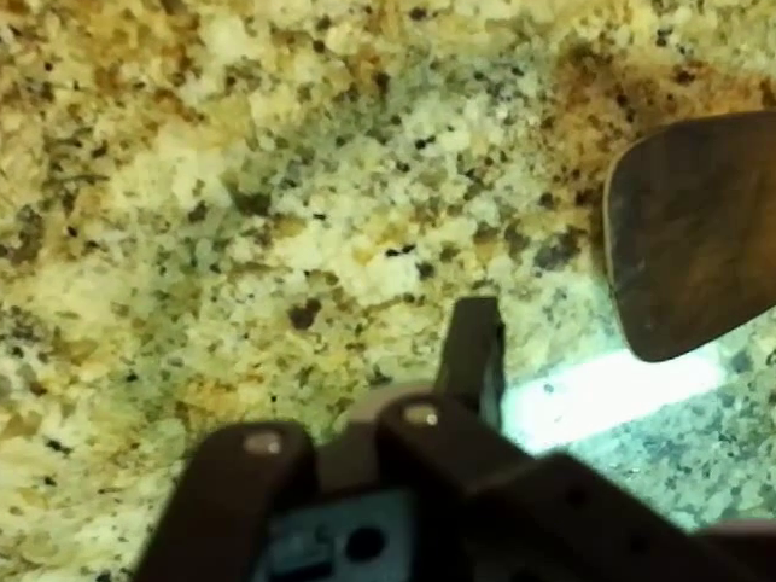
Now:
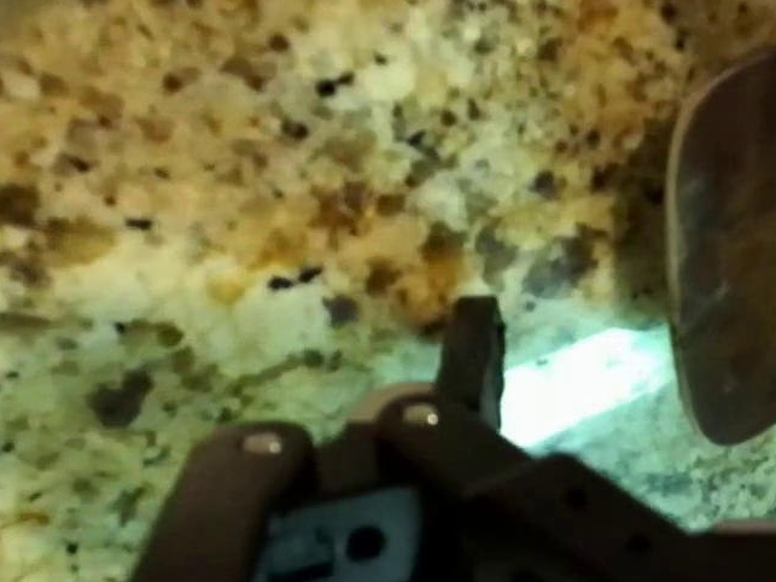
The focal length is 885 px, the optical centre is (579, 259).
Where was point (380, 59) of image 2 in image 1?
[450, 128]
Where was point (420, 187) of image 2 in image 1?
[472, 200]
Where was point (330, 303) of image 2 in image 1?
[419, 266]
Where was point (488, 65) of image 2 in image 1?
[511, 131]
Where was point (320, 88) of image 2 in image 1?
[417, 144]
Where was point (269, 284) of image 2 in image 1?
[386, 253]
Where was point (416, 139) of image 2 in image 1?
[470, 173]
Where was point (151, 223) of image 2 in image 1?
[325, 216]
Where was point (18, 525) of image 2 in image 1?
[247, 381]
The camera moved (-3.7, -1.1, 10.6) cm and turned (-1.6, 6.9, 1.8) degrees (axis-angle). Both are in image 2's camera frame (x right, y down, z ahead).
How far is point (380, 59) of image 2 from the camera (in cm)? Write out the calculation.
In image 1: (450, 128)
Lens distortion: small
Without the rotation = (450, 128) rotated by (1.6, -6.9, -1.8) degrees = (333, 105)
Disparity in x = 333 - 380 = -47 px
Pixels from centre = 333 - 579 = -246 px
Depth = (focal length * move right - pixels from centre * move ahead) / disparity = (885 * (-3.7) - (-246) * 10.6) / (-47) = (-3274.5 - (-2607.6)) / (-47) = -666.9 / (-47) = 14.2 cm
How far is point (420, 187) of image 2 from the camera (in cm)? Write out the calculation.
In image 1: (472, 200)
Lens distortion: small
Without the rotation = (472, 200) rotated by (1.6, -6.9, -1.8) degrees = (359, 179)
Disparity in x = 359 - 420 = -61 px
Pixels from centre = 359 - 579 = -220 px
Depth = (focal length * move right - pixels from centre * move ahead) / disparity = (885 * (-3.7) - (-220) * 10.6) / (-61) = (-3274.5 - (-2332)) / (-61) = -942.5 / (-61) = 15.5 cm
